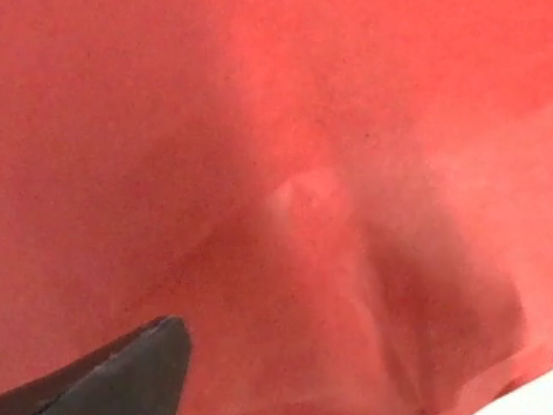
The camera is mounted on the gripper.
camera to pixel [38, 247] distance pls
~178 millimetres.
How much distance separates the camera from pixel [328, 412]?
~167 millimetres.
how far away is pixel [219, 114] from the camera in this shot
~177 millimetres.
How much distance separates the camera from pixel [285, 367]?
~168 millimetres.
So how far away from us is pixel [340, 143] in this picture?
~173 millimetres.
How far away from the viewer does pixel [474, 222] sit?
~168 millimetres.
